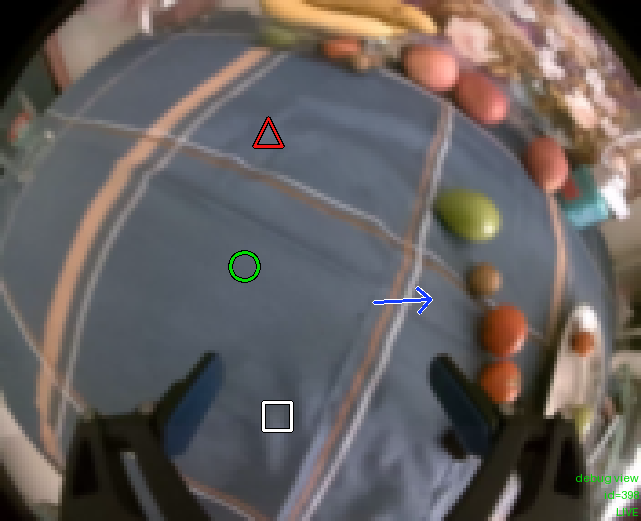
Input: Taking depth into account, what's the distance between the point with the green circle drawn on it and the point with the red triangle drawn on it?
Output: about 0.106 metres
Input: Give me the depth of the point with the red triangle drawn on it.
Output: about 0.157 metres
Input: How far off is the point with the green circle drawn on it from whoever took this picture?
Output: about 0.134 metres
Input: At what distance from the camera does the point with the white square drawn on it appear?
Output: about 0.120 metres
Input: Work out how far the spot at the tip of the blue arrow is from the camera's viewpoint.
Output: about 0.152 metres
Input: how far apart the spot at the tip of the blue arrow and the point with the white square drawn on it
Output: about 0.119 metres
